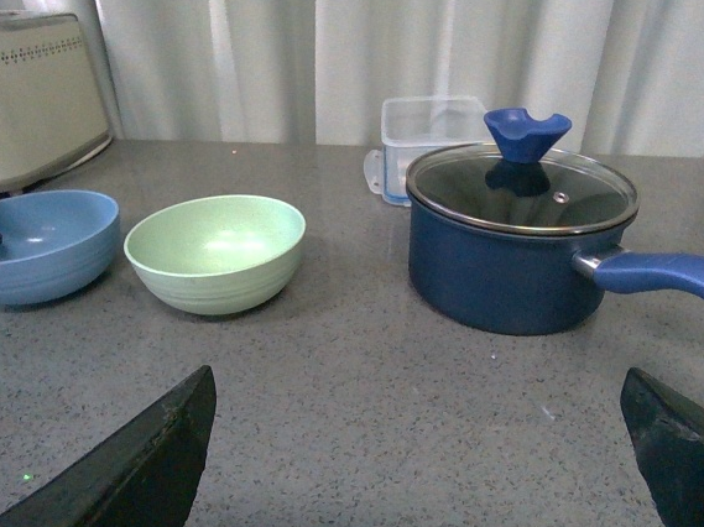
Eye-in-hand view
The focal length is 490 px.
Does the part of the blue bowl near column 62, row 235 lie within pixel columns width / 2 to width?
=> No.
Rotating the image by a half turn, which half holds the green bowl near column 213, row 256, left or right?
=> Right.
